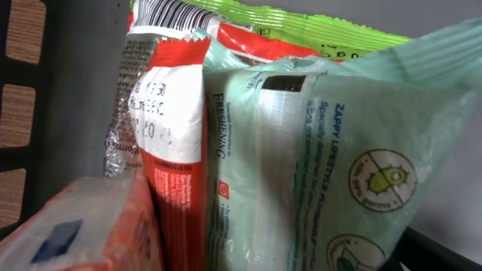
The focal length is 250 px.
In the pointing direction, the distance still to close between the jaws and the barcode at pixel [173, 14] is 36 millimetres.
To be aimed dead at the barcode at pixel [173, 14], I should move in my camera view up.
Relative to the gripper, the barcode at pixel [173, 14] is on the left.
